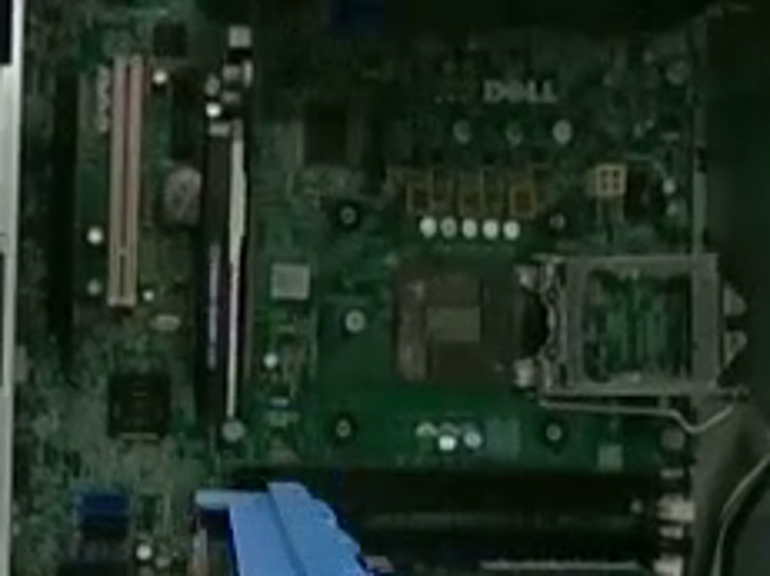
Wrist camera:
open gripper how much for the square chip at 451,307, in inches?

Maybe 1.6 in.

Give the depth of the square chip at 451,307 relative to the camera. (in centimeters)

It's 46.6 cm away.

